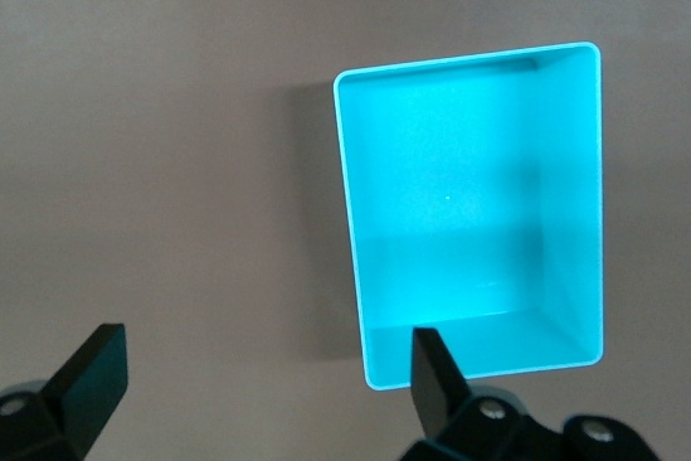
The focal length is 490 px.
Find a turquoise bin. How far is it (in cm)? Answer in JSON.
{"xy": [471, 153], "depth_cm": 53.7}
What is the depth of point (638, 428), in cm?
58.7
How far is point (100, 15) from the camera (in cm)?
51.3
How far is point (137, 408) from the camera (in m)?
0.583
